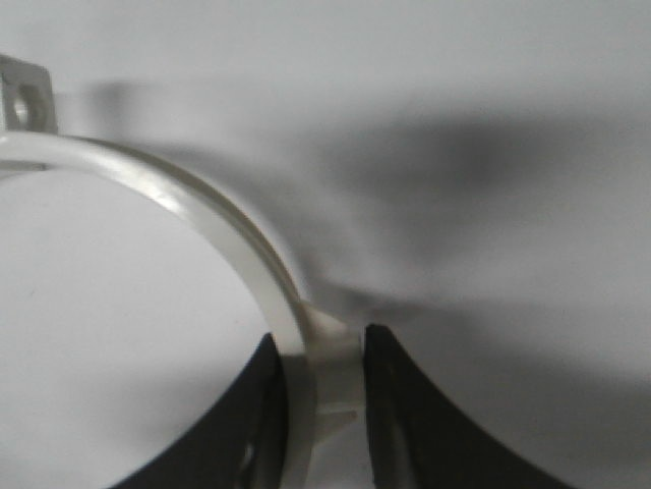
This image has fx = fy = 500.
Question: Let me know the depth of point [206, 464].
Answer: about 6.6 cm

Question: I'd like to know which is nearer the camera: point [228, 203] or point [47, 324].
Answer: point [228, 203]

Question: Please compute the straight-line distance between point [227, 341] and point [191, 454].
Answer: about 7.2 cm

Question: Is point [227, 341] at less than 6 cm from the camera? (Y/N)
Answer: N

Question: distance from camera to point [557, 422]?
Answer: about 13.6 cm

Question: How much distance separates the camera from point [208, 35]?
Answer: about 13.2 cm

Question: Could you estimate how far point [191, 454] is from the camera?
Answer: about 6.8 cm

